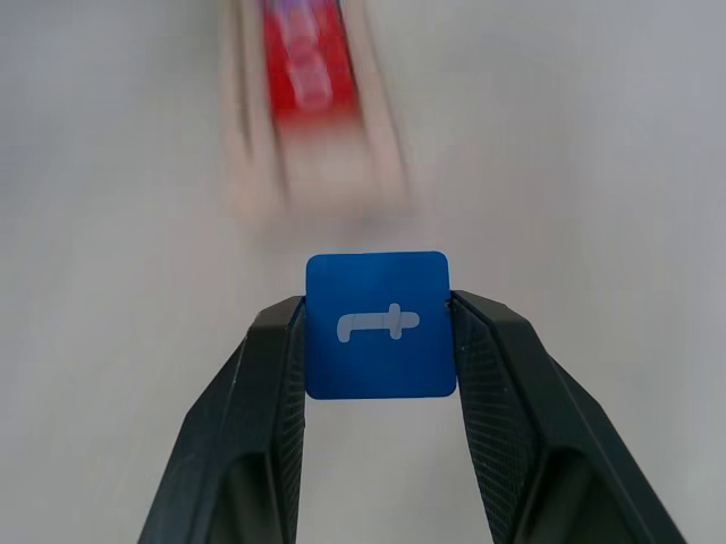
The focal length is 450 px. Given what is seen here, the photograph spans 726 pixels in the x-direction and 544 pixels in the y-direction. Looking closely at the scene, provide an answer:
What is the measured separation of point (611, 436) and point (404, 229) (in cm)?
11.7

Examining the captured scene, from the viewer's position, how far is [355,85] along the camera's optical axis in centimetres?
19.0

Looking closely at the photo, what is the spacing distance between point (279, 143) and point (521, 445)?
0.155 m

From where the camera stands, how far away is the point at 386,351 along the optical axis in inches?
3.69

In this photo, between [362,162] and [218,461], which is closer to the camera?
[218,461]

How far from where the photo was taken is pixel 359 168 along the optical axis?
18.0 cm

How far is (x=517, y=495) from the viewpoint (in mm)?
63

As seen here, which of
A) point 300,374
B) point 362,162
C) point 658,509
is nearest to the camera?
point 658,509

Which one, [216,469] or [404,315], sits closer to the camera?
[216,469]

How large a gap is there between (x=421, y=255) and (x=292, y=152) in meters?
0.103

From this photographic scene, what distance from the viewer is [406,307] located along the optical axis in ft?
0.314

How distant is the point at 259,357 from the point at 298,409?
0.043 ft

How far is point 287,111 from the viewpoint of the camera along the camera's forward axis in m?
0.188

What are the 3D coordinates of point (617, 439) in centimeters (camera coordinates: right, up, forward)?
(3.6, -2.3, 6.1)

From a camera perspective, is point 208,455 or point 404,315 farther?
point 404,315

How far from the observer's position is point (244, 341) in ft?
0.246

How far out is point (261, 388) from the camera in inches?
2.55

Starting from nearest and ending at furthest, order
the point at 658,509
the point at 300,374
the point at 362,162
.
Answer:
the point at 658,509
the point at 300,374
the point at 362,162

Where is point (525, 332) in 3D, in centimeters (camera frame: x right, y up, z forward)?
(2.7, -1.0, 7.3)

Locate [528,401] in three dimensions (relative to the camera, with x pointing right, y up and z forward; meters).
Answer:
(0.023, -0.018, 0.061)

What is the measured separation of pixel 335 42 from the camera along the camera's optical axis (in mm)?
195

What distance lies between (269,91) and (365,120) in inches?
1.70

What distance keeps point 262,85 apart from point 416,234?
0.307 feet
